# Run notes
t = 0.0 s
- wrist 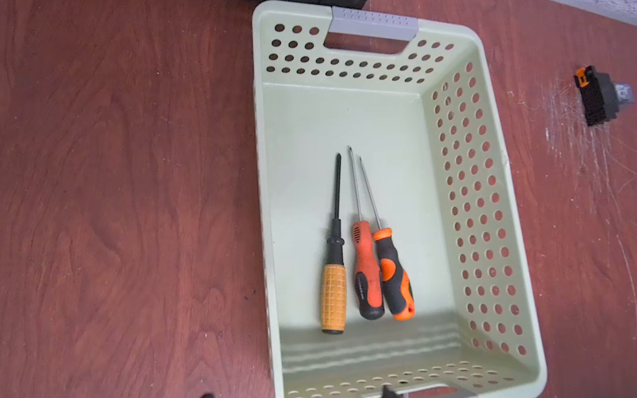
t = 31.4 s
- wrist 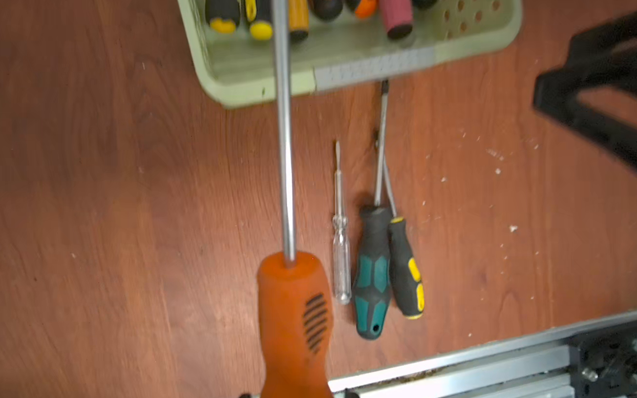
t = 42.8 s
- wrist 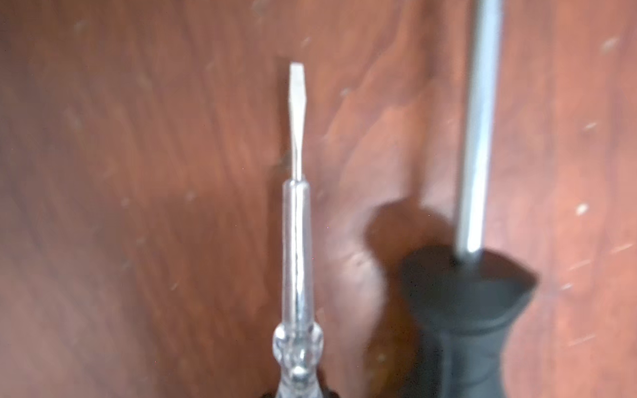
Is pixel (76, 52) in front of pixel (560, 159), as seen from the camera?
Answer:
yes
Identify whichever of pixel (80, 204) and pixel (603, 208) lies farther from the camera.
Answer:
pixel (603, 208)
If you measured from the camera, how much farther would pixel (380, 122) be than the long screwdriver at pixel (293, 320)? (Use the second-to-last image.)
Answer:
roughly 0.209 meters
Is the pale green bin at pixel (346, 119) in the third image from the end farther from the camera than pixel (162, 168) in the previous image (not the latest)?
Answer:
yes
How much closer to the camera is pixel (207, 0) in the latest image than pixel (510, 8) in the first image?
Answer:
0.401 meters
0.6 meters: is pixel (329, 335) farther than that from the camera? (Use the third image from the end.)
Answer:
no
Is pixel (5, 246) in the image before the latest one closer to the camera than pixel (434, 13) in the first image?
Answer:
yes
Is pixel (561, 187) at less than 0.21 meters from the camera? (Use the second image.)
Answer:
no
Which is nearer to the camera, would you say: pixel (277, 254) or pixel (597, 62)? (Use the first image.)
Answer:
pixel (277, 254)
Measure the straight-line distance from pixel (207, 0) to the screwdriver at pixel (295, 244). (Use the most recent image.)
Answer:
roughly 0.052 meters
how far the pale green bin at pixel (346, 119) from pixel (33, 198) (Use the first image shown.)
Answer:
roughly 0.283 meters
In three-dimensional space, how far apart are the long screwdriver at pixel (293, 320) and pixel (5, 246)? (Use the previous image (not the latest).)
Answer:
roughly 0.274 meters
